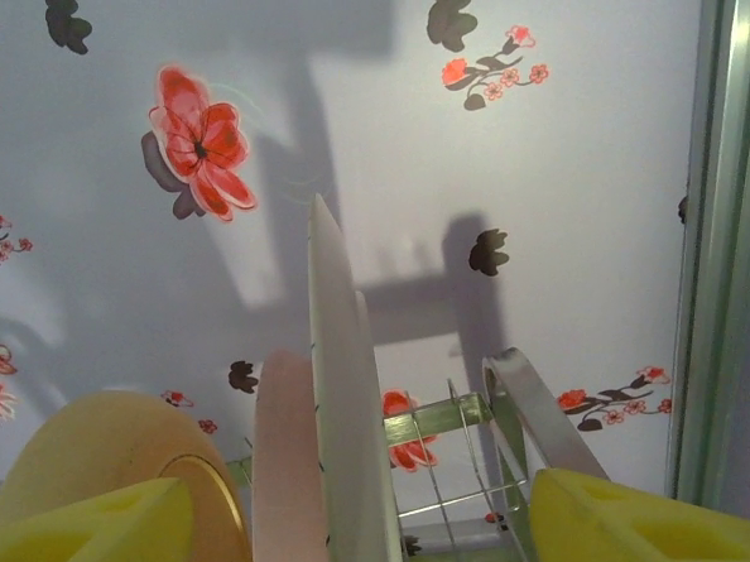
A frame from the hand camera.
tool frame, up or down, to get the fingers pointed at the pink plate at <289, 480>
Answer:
down
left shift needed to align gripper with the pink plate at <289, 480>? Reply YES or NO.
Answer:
YES
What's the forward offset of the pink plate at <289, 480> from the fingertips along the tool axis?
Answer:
1.9 in
